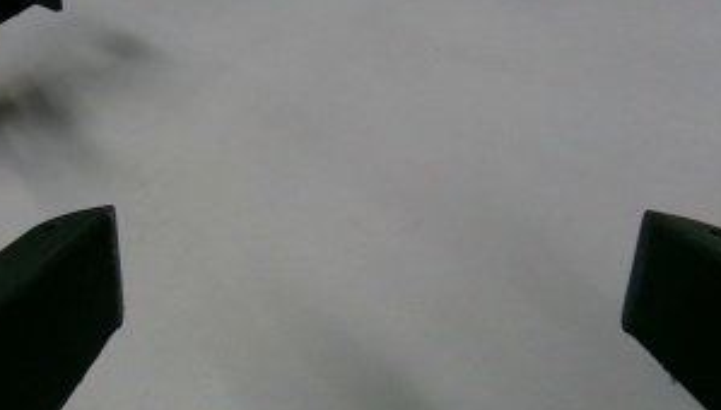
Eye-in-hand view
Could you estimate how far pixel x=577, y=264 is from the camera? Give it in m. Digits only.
0.182

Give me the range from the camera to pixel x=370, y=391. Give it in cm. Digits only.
17.1

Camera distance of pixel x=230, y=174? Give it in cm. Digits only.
25.4

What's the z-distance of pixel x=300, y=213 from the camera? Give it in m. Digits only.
0.227

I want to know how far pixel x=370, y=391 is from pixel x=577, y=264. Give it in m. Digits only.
0.081

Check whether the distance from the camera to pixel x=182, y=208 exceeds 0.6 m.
No

